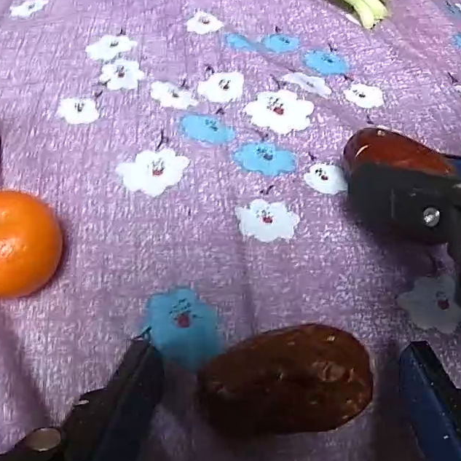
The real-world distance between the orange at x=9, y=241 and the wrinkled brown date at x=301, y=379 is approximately 91 mm.
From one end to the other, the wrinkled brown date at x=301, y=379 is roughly 43 mm.
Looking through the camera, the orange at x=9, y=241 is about 114 mm away.
